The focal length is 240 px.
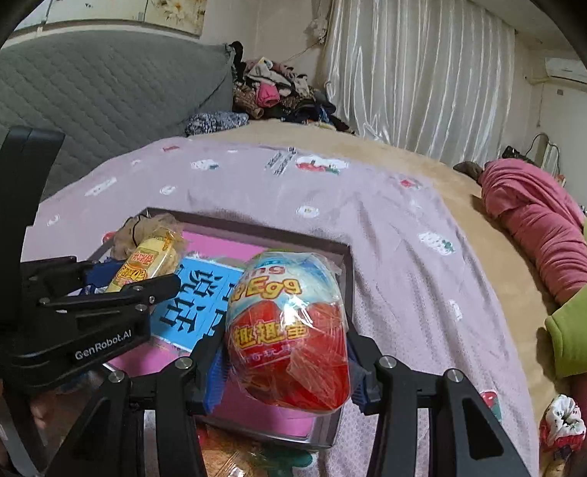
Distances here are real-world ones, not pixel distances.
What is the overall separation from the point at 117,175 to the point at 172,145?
0.881 ft

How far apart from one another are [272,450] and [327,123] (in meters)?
1.966

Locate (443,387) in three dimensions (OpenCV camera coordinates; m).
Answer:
(0.052, 0.049, 0.056)

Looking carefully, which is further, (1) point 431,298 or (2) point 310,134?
(2) point 310,134

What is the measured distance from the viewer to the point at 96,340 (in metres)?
0.065

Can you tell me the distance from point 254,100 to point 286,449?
1.735m

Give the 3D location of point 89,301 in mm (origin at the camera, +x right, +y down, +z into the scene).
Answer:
(-103, 30, 83)

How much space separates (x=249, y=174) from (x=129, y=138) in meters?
0.623

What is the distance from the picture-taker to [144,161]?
1.814 feet

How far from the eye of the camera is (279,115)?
1548 mm

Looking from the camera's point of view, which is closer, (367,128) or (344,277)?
(344,277)

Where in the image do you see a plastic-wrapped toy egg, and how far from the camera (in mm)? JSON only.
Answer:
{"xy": [289, 329], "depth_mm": 75}

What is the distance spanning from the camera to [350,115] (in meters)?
2.053

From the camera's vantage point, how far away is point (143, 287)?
0.123 m

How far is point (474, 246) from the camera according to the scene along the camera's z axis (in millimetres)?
402

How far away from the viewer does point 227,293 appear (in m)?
0.242

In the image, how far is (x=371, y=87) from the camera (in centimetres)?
188.0

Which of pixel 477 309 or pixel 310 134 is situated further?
pixel 310 134
